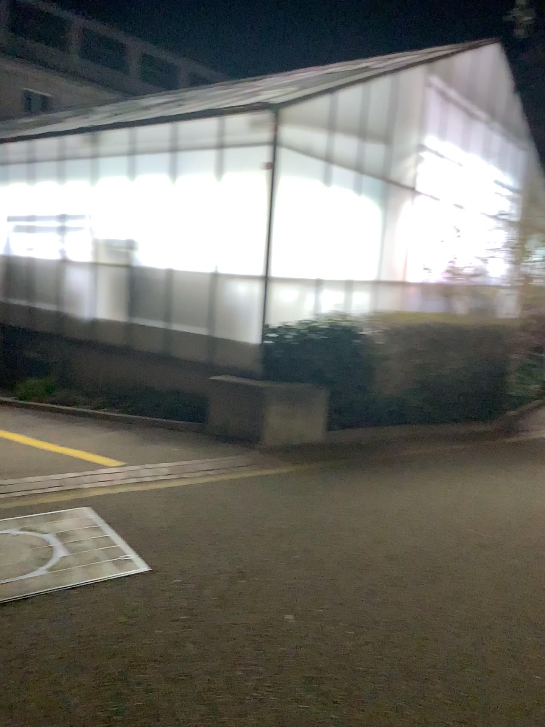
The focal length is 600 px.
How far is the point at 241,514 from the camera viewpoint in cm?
453

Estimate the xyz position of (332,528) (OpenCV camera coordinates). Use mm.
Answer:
(444, 1264, 4410)

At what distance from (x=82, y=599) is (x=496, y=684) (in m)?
2.07

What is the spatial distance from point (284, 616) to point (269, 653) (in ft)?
1.13

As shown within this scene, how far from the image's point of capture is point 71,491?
14.6 ft

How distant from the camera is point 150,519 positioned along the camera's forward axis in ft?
13.9

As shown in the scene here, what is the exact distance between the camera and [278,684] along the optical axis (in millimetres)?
2607

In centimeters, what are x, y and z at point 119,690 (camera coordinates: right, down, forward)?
(-63, 138, 249)

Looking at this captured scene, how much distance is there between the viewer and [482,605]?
345cm

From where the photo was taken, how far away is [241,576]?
357cm

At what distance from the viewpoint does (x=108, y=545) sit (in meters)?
3.76

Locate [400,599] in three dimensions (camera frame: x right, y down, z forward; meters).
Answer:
(0.74, 1.39, 3.44)

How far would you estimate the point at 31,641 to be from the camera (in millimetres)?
2762

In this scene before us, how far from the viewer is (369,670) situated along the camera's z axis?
2.77m
